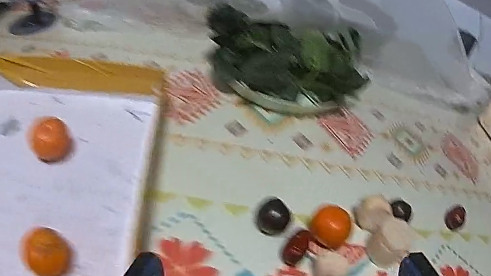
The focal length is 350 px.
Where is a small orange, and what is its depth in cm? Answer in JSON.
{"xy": [330, 224], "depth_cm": 26.2}
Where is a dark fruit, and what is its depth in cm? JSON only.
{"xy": [274, 216], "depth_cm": 26.1}
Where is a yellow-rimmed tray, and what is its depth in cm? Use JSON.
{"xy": [87, 196], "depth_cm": 24.0}
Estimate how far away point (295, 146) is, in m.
0.358
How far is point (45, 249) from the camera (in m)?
0.173
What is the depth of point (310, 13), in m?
0.485
